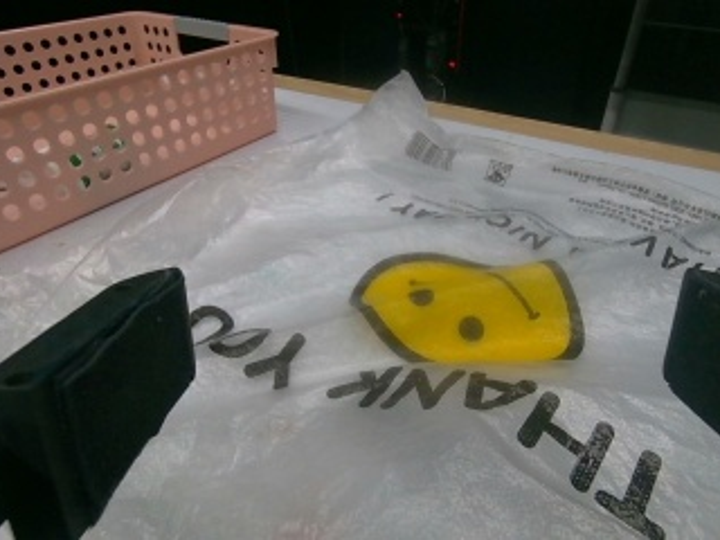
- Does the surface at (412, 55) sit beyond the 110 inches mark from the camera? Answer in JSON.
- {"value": false}
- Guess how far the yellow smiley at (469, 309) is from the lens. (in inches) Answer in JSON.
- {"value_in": 9.2}
